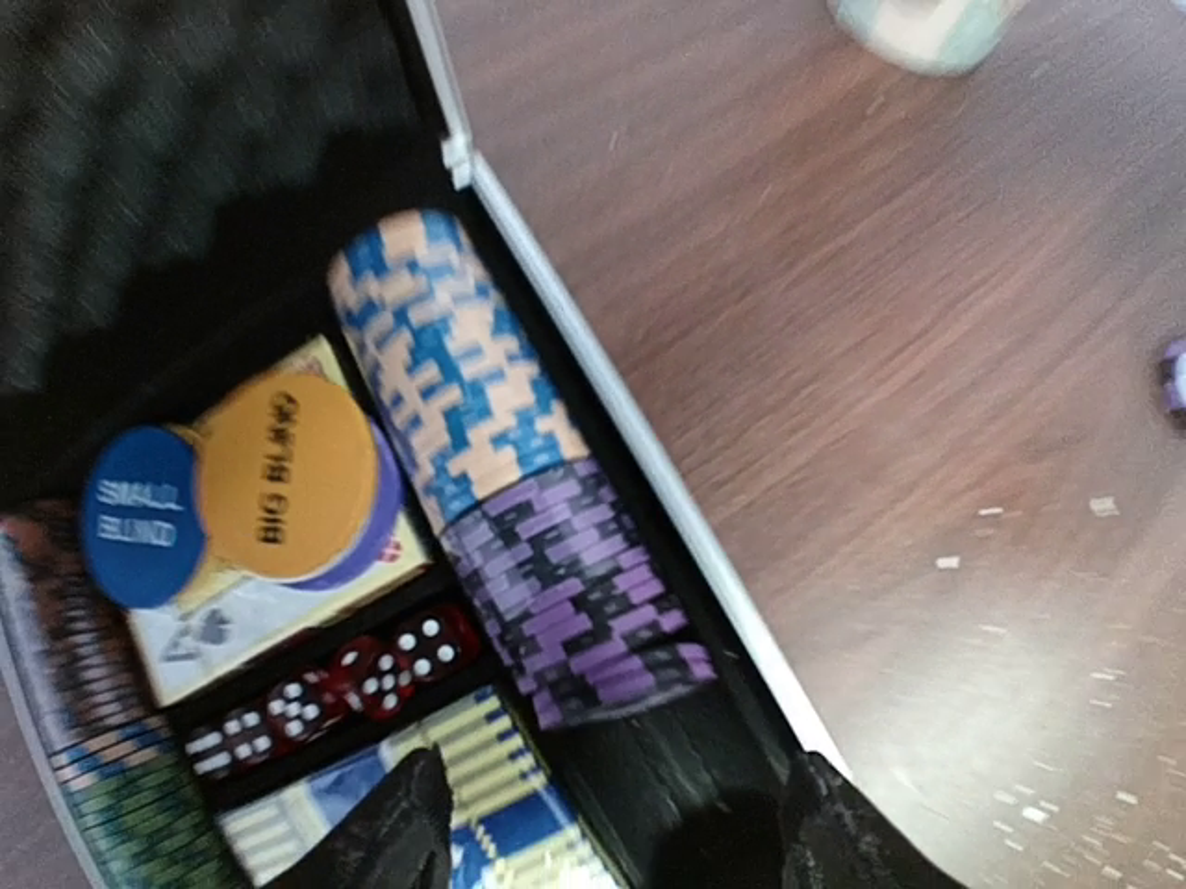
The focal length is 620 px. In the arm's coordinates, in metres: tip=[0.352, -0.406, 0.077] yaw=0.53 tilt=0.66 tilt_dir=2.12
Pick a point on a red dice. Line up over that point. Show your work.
Red dice: at (353, 682)
Spot straight below the gripper: (617, 728)
Offset right in the picture ≈ -0.065 m
Offset up in the picture ≈ 0.009 m
Picture right, in the arm's axes = (cos(yaw), sin(yaw)) = (cos(0.53), sin(0.53)) = (0.863, 0.506)
Picture up, in the arm's axes = (-sin(yaw), cos(yaw)) = (-0.506, 0.863)
Move = offset right × picture right + offset up × picture up = -0.065 × (0.863, 0.506) + 0.009 × (-0.506, 0.863) = (-0.061, -0.025) m
New position = tip + move = (0.352, -0.406) + (-0.061, -0.025) = (0.291, -0.431) m
Distance to move = √((-0.061)² + (-0.025)²) = 0.066 m
Already lined up (within 0.02 m)? 0.066 ≥ 0.02, so no
